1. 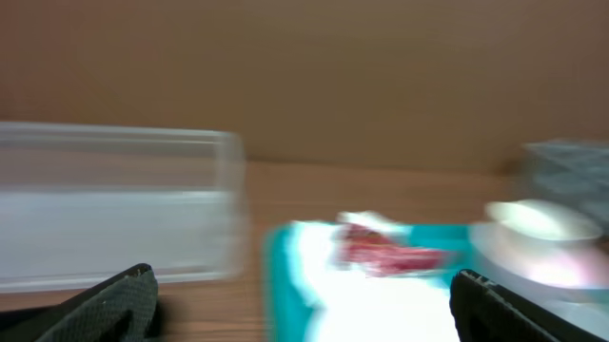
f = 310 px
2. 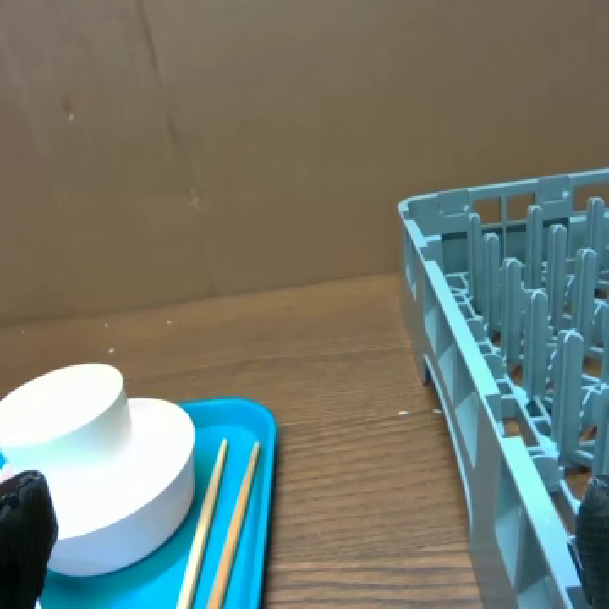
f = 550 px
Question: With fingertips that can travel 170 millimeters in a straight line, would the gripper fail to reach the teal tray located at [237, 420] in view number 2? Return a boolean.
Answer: true

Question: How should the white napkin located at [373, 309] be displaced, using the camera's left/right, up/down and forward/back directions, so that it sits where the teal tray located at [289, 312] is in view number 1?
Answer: 84 millimeters to the left / 2 millimeters down / 3 millimeters back

